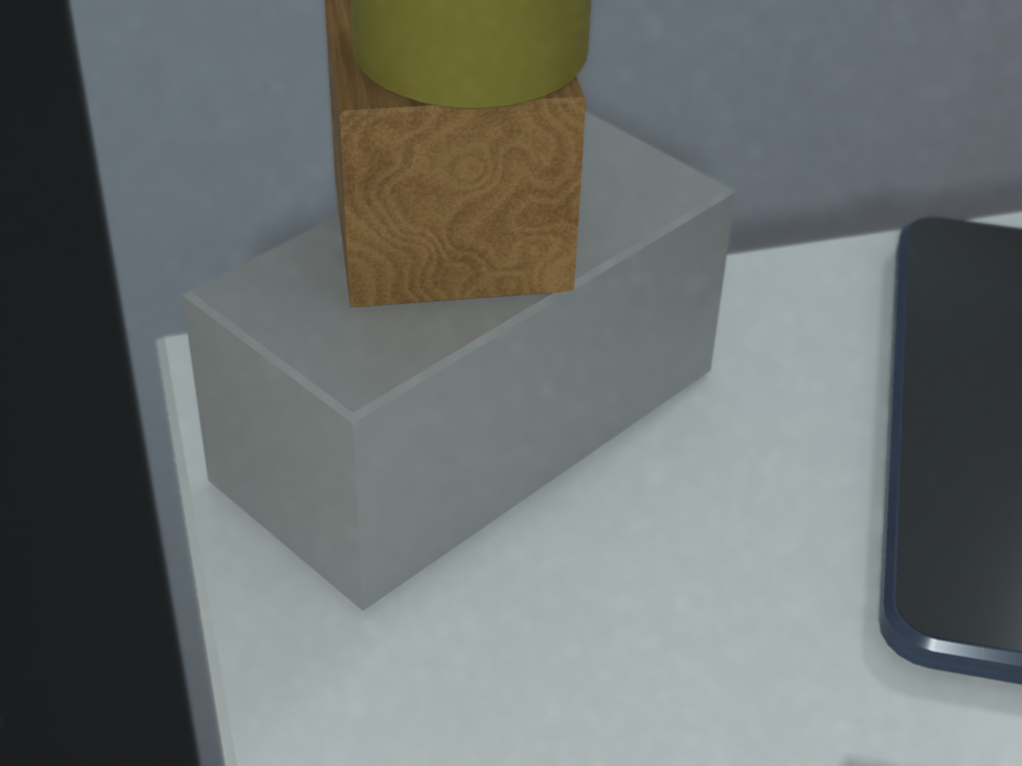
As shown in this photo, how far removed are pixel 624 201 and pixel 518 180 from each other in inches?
1.88

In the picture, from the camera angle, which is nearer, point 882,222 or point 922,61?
point 922,61

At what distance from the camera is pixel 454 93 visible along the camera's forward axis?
0.268m

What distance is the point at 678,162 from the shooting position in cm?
33.7

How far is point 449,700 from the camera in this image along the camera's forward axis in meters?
0.293

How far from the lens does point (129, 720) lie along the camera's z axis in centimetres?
102.1

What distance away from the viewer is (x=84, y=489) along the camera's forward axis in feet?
3.860

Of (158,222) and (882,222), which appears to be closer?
(158,222)

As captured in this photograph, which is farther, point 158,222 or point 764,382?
point 158,222

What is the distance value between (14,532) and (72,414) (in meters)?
0.127

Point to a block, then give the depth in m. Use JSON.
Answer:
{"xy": [450, 188], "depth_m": 0.282}

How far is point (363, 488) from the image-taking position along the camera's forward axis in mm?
287

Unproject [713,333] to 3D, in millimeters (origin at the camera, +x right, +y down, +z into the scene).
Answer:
(45, -11, 355)

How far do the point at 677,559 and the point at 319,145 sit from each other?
0.327 m

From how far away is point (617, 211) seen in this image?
1.059 ft

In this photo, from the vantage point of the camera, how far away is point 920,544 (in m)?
0.314

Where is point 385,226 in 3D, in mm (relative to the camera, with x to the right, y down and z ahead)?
(-22, -28, 286)

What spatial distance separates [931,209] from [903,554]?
42.6 cm
